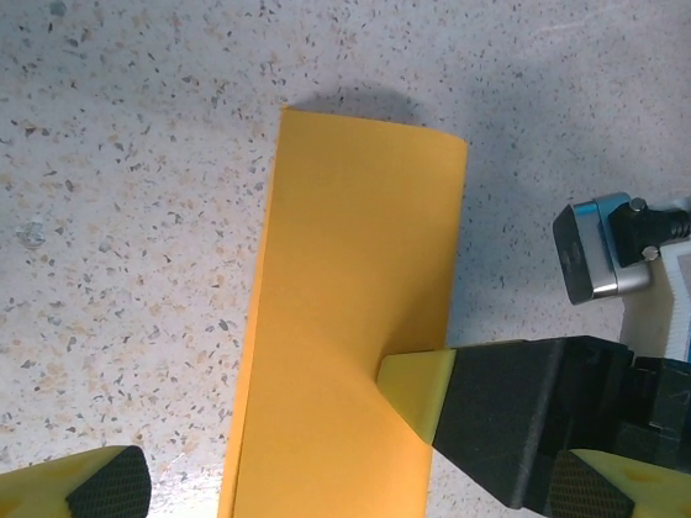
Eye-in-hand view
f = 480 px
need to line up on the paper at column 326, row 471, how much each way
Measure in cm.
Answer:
left by 0.9, then down by 8.5
